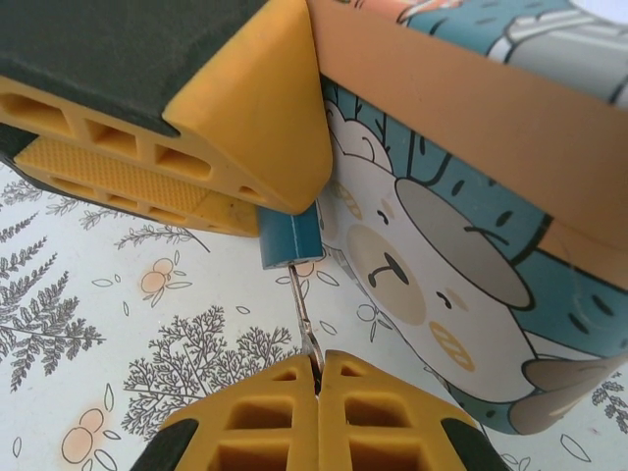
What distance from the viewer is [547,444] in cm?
11.4

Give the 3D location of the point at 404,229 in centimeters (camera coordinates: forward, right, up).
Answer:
(7.6, 1.8, 0.1)

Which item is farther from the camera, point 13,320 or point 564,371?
point 13,320

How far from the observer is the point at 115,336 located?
146 mm

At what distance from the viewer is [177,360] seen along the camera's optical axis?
0.455ft

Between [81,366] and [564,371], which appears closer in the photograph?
[564,371]

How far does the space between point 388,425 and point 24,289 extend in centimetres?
16.2

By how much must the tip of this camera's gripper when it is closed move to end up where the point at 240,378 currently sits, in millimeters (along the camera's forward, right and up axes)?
(40, -26, -16)

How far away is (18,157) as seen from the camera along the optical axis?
0.290ft

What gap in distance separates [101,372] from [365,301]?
0.099m

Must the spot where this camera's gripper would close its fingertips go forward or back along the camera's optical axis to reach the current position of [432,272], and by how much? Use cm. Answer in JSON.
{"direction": "back", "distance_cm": 1.8}

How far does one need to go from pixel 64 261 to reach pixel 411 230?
15.9cm

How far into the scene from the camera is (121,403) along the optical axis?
5.19 inches

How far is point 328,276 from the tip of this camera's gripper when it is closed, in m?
0.062

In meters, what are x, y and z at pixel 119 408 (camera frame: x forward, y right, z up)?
(0.131, -0.067, -0.059)

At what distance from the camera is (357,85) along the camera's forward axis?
0.067 metres

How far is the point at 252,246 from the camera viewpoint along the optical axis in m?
0.163

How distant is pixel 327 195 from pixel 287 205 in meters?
0.027

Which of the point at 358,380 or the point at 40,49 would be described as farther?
the point at 358,380

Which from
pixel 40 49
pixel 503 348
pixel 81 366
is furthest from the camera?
pixel 81 366

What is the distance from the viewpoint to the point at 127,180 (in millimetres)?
97

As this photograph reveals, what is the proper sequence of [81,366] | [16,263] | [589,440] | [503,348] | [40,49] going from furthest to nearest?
[16,263] > [81,366] > [589,440] > [503,348] > [40,49]

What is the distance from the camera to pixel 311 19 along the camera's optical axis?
0.219ft

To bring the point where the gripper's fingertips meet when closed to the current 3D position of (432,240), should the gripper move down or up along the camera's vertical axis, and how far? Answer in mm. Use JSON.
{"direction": "up", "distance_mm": 33}

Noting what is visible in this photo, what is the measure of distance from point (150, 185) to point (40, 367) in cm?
9.6

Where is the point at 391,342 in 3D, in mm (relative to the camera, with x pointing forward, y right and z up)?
(136, 27, -38)

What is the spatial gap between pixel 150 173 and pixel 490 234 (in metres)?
0.082
